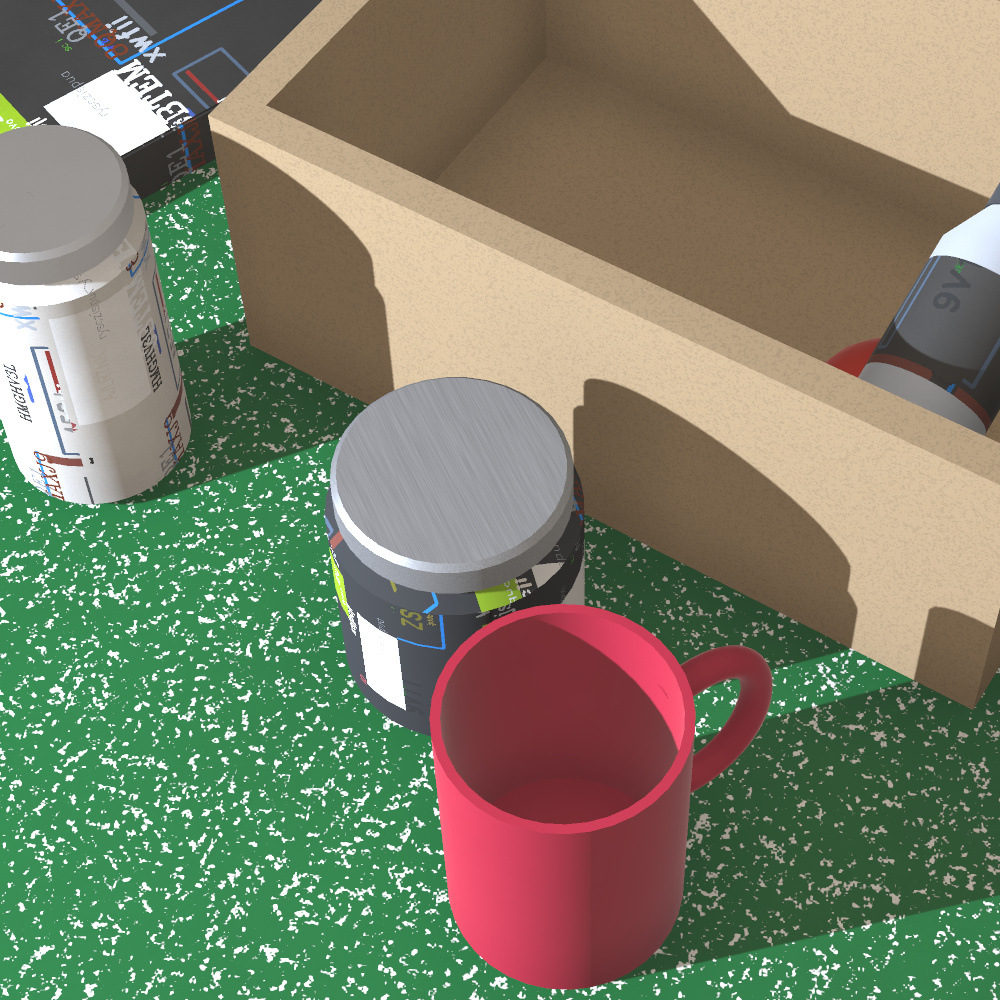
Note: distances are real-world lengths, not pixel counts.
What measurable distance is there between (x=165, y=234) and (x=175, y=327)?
48 mm

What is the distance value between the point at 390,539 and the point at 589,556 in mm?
133

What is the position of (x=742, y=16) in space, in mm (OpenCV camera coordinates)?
(91, -182, 872)

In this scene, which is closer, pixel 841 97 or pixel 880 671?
pixel 880 671

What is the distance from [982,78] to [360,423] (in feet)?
0.889

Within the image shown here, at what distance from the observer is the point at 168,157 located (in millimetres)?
912

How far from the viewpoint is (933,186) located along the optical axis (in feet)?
2.885

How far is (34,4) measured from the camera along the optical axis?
94.8 cm

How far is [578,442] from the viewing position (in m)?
0.790

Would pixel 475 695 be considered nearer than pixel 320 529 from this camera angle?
Yes

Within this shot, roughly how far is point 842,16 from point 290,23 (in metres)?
0.230

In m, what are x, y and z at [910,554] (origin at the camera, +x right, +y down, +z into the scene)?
(0.129, 0.017, 0.727)

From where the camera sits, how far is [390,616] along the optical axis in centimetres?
71.2

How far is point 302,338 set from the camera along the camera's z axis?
847mm

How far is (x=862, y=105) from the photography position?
87.0 centimetres

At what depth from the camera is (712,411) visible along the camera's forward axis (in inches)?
28.82
